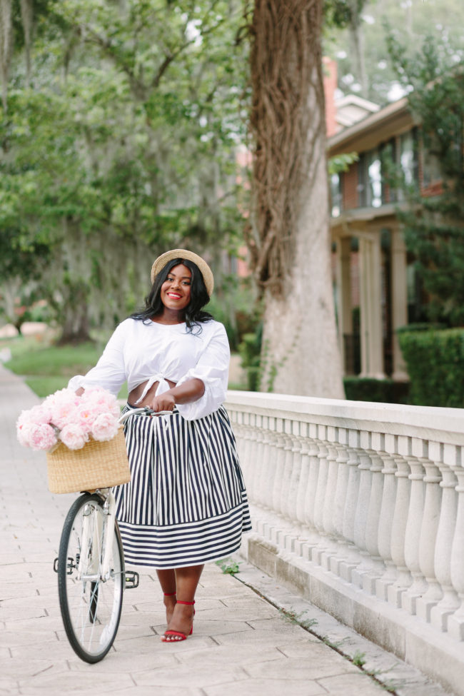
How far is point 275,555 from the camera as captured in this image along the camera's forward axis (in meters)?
5.25

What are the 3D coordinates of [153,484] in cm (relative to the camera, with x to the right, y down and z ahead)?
(-35, 61, 396)

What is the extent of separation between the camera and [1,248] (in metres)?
25.4

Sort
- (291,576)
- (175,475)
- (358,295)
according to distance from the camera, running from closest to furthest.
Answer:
1. (175,475)
2. (291,576)
3. (358,295)

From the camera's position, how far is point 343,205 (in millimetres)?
24156

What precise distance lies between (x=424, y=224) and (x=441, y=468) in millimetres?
12446

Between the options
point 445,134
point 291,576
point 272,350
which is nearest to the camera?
point 291,576

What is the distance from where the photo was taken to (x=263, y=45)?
9.74 m

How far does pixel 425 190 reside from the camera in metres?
18.6

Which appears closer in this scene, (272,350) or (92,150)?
(272,350)

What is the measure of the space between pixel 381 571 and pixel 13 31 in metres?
9.89

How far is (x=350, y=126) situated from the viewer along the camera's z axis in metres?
20.0

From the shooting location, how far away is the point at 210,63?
16.9m

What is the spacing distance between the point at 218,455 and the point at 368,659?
109 cm

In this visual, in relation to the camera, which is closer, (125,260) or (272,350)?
(272,350)

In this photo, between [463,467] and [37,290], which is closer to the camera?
[463,467]

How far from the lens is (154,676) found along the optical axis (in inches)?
141

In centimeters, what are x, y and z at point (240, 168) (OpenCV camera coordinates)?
(16, -350, 1727)

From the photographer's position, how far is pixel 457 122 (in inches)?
593

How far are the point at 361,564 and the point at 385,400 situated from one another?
1191 cm

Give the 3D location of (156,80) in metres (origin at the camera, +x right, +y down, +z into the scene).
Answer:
(-1.35, -4.80, 15.84)

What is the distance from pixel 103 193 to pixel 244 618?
1326cm

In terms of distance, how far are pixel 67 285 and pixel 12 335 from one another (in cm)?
5102
